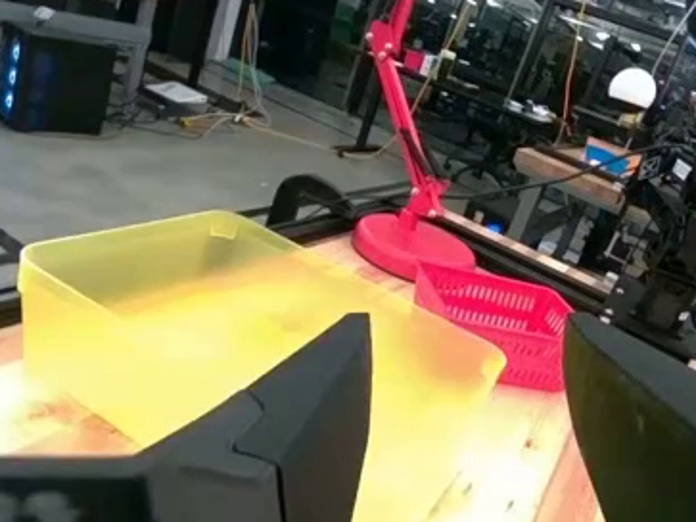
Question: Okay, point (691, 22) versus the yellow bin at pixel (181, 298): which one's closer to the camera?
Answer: The yellow bin at pixel (181, 298), it seems.

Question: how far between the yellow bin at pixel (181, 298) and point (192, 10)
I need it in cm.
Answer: About 374.9 centimetres apart.

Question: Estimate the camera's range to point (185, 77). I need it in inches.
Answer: Looks like 164.2 inches.

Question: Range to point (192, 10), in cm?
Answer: Its depth is about 379.5 centimetres.

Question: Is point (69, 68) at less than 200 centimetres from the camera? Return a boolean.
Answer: false

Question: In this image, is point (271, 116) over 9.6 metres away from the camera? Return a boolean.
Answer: false

